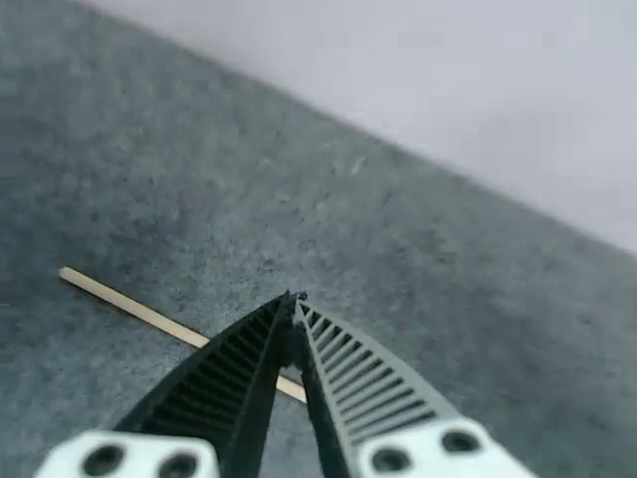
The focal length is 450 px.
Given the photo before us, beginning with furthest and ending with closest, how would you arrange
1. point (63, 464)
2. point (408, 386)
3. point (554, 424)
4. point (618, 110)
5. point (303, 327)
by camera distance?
point (618, 110) > point (554, 424) > point (303, 327) > point (408, 386) > point (63, 464)

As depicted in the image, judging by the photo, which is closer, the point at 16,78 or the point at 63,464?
the point at 63,464

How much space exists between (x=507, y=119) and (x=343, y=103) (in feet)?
0.34

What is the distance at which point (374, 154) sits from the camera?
285 millimetres

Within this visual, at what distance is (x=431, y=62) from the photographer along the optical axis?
0.904 ft

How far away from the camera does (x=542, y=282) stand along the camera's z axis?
0.27 meters

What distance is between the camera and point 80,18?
11.11 inches

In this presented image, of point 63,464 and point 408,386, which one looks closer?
point 63,464

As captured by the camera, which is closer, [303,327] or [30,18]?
[303,327]

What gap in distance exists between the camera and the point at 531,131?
0.29m

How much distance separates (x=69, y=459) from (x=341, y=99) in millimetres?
272

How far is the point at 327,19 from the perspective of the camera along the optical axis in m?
0.28

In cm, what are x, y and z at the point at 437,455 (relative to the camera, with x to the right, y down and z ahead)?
(1.9, 3.4, 7.1)

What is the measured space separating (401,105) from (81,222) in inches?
8.06

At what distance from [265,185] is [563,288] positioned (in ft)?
0.61

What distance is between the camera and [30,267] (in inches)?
7.85

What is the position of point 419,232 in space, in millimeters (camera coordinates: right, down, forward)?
(60, -4, 263)

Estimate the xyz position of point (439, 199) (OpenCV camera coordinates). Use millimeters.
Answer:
(76, -25, 279)

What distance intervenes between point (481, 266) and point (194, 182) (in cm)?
16.9

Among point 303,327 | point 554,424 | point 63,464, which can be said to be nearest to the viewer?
point 63,464

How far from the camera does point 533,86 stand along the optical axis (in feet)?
0.87

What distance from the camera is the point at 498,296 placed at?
0.26 m

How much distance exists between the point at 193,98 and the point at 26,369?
0.17 metres
